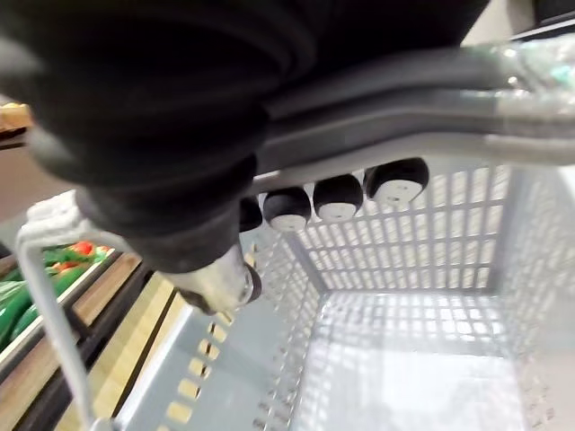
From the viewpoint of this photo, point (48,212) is 129 mm away.
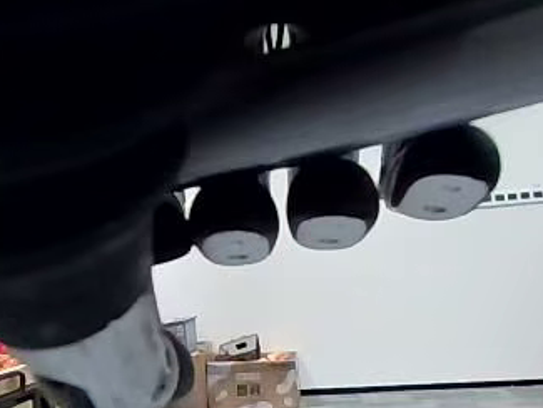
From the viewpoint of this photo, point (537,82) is 67 mm away.
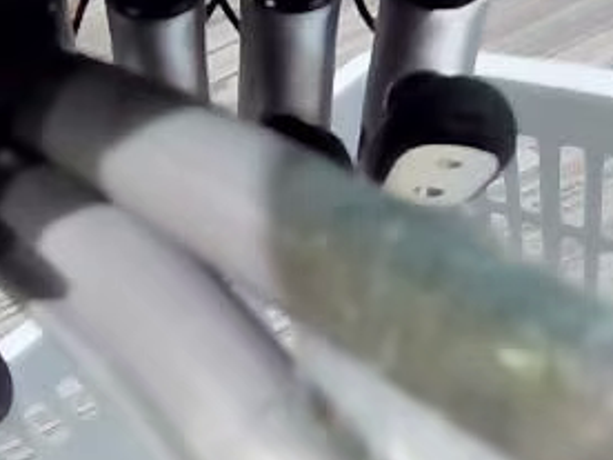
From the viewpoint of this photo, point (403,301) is 73 mm away.
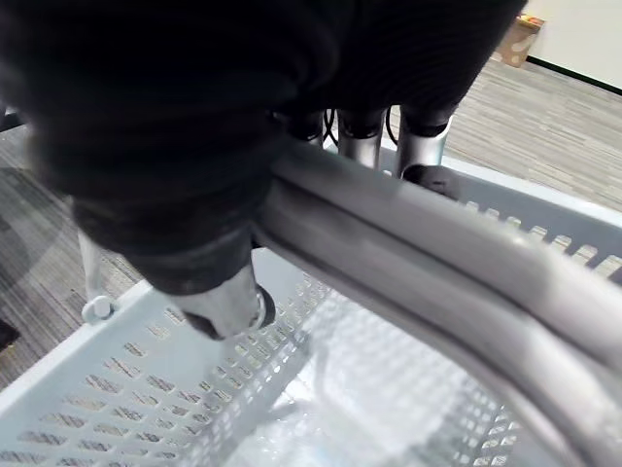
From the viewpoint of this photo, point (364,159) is 118 mm away.
